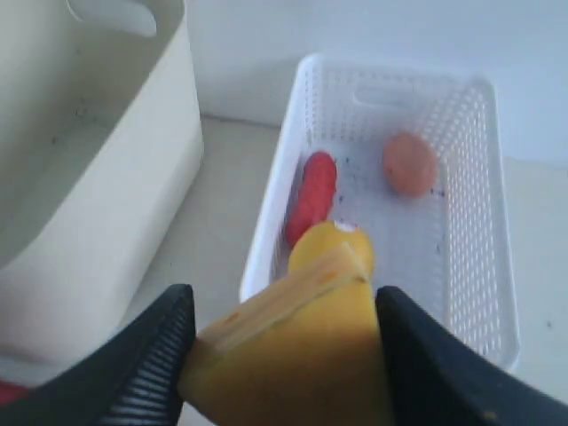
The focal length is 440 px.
Give me the range from the camera to the yellow cheese wedge located at 297,359. A rough figure will do. -> 9 centimeters.
What's the distance from my viewpoint to the egg located at 408,163? A rough figure will do. -> 35 centimeters.
How far from the camera would you say the basket located at 390,214 is? A rough figure will do. -> 36 centimeters.
What gripper opening do I need for the egg located at 408,163? A rough figure will do. -> 5 centimeters.
